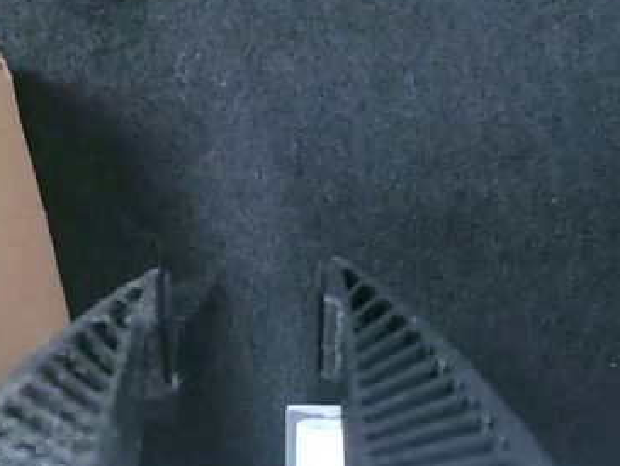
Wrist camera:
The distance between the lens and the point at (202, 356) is 158 millimeters.
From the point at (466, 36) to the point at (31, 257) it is 99 millimeters.
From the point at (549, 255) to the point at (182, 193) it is 76 millimeters.
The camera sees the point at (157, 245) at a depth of 161 millimeters.
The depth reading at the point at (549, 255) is 157 millimeters.
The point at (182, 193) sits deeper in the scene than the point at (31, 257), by 23 millimeters.
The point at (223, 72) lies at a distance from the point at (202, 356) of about 61 millimeters.
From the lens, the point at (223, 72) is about 166 millimeters away.
